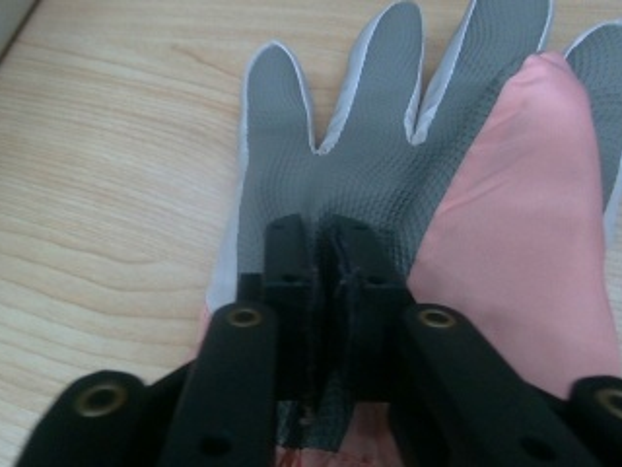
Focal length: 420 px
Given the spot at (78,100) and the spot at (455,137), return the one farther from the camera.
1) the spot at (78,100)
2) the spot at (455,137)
1)
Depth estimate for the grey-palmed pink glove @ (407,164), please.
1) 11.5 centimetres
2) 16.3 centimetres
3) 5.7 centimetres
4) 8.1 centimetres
1)
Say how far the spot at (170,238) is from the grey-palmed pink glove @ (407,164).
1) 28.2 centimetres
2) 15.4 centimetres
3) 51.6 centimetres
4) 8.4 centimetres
4)
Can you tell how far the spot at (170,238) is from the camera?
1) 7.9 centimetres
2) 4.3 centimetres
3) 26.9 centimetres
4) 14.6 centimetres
4)
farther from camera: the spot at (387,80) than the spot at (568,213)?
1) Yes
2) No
1)
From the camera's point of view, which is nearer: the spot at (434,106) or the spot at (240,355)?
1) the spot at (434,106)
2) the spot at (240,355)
2)
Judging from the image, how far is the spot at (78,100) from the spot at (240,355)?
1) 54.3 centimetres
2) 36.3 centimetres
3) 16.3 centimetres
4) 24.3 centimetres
3)
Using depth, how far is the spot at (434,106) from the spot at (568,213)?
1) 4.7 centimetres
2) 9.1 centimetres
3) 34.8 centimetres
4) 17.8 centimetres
1)
